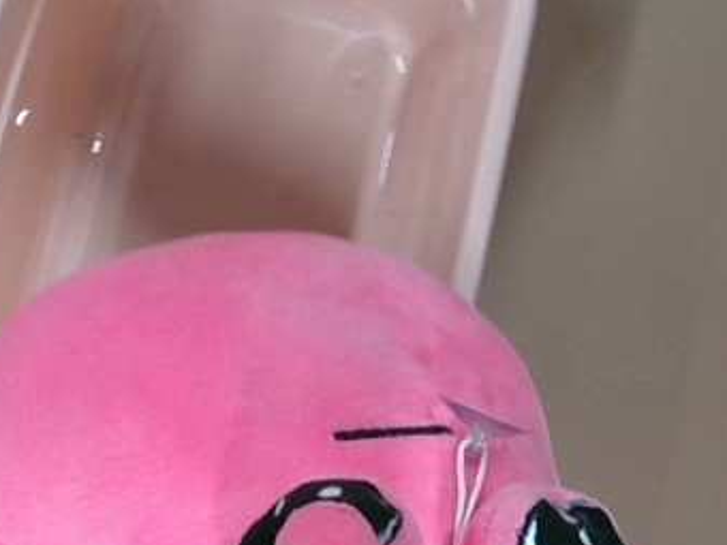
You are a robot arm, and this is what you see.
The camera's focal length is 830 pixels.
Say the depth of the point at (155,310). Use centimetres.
About 20.6 centimetres.
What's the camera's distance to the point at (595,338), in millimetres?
Close to 537 millimetres.
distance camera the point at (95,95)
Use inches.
Depth: 19.1 inches.
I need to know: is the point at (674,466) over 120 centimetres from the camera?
no
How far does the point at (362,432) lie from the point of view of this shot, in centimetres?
It's roughly 17.9 centimetres from the lens.
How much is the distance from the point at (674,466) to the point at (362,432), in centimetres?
approx 42.8 centimetres
